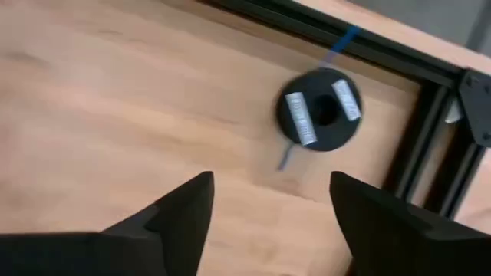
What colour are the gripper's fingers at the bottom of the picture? Black
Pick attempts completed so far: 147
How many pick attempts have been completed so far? So far, 147 pick attempts have been completed.
The black round spool seen at (321, 111) right of the gripper? yes
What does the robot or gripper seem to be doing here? It seems to be reaching toward an object on the wooden surface, perhaps to pick it up.
How much more forward travel do the fingers need to be level with the black round spool seen at (321, 111)? Use a full sentence. In the gripper's forward direction, the gap from the tips to the black round spool seen at (321, 111) measures 10.0 centimetres.
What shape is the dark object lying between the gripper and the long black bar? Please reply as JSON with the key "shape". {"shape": "round"}
